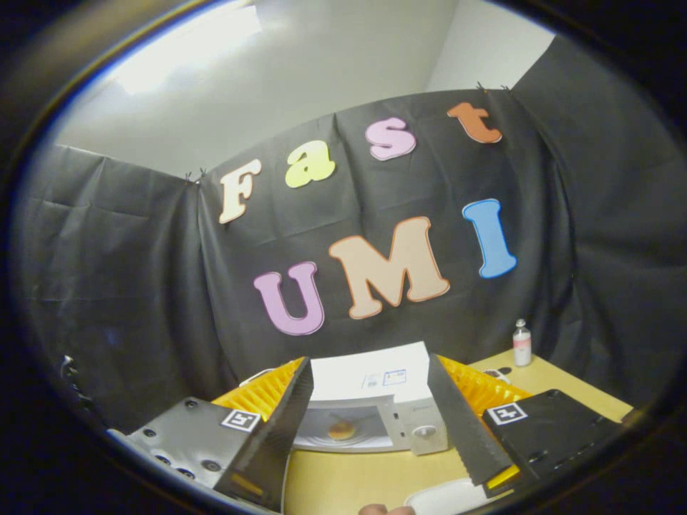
Give an estimate of the distance between pixel (416, 159) and pixel (474, 400). (Unit: centimetres)
92.6 centimeters
Give an estimate of the distance between pixel (451, 322) and pixel (233, 124). (Unit: centimetres)
203.8 centimeters
Give an estimate of the distance between pixel (316, 254) and pixel (255, 363). (Unit: centimetres)
56.6 centimeters
In this photo, does pixel (416, 159) lie less than 100 centimeters from the point the shot was taken from? (Y/N)
Y
